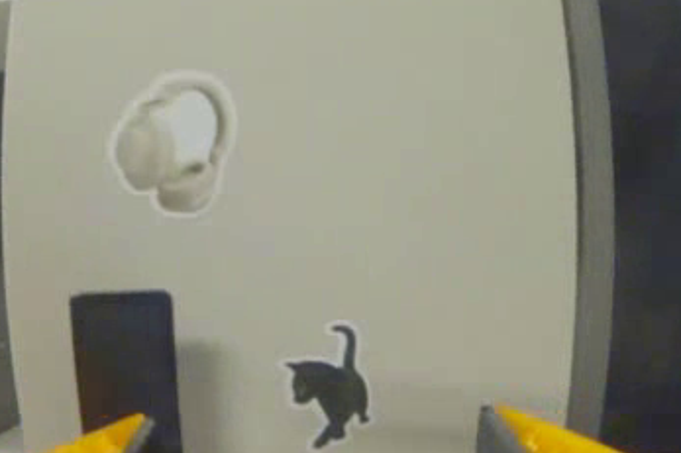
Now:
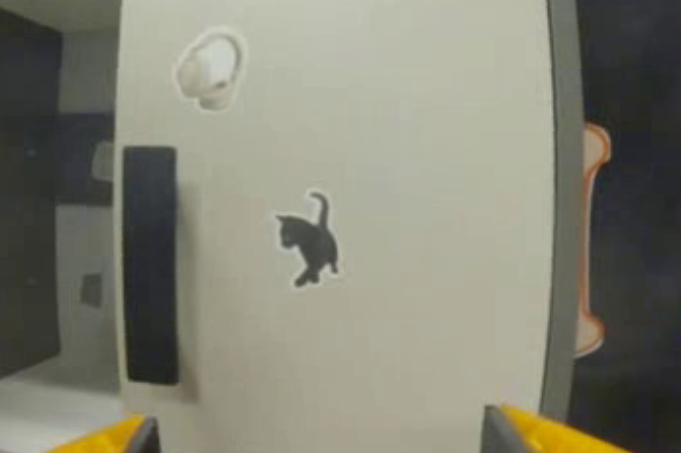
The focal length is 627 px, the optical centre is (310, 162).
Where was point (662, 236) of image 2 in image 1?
[661, 279]
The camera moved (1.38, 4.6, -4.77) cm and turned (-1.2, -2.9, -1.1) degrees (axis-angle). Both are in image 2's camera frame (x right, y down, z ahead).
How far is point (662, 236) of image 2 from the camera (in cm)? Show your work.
In image 1: (661, 279)
Lens distortion: too large to triangulate
Estimated depth: about 66.8 cm
